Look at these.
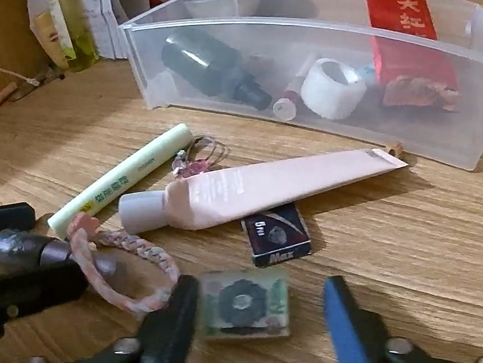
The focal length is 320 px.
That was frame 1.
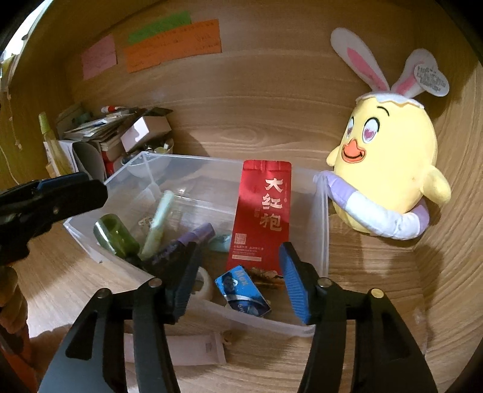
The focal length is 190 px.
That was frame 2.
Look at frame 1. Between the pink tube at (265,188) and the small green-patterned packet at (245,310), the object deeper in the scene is the pink tube.
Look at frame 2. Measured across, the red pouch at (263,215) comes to 5 centimetres.
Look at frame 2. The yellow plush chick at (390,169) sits 13 centimetres from the camera.
